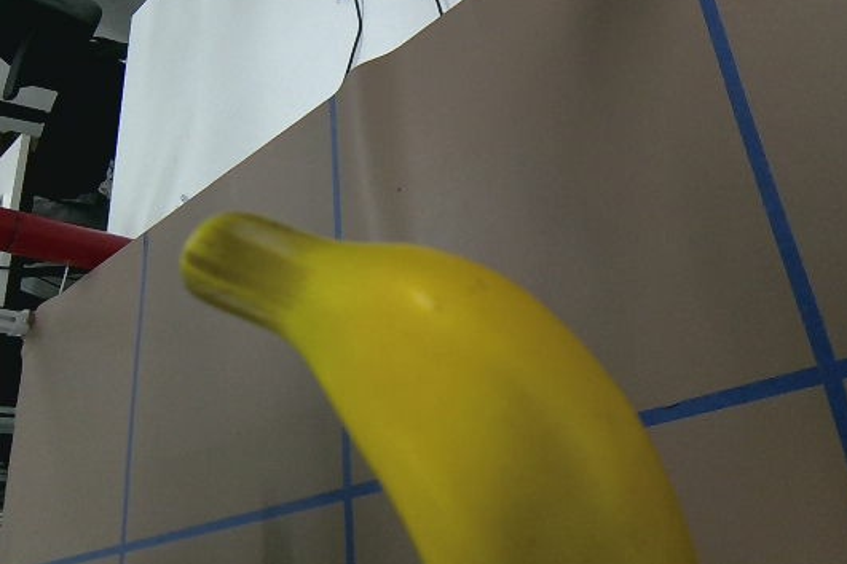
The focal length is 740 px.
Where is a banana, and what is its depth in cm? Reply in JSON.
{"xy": [512, 458], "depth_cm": 11.1}
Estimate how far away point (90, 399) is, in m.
0.980
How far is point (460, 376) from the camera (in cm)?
11.3
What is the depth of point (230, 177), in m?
0.871
